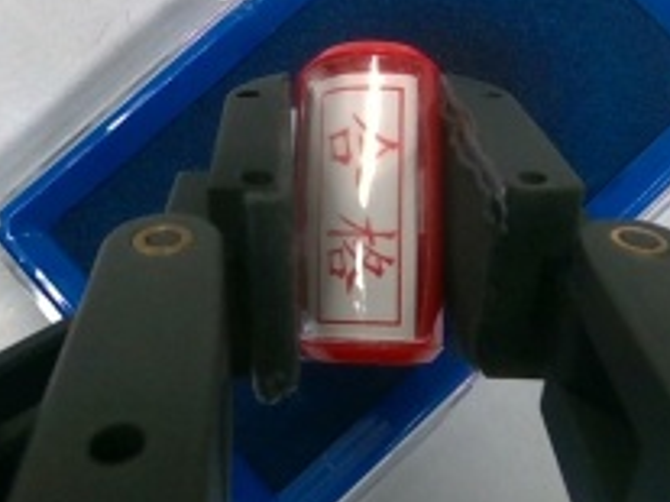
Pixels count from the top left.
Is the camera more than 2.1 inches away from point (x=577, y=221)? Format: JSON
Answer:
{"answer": true}
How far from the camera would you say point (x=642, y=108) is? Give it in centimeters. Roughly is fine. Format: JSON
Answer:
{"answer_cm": 14}
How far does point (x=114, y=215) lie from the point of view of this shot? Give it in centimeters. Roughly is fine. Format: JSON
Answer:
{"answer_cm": 14}
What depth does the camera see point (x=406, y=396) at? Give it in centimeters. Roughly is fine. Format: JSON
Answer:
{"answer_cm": 13}
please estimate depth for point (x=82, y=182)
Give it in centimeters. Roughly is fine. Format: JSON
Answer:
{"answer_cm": 13}
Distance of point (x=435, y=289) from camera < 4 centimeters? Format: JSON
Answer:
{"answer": false}
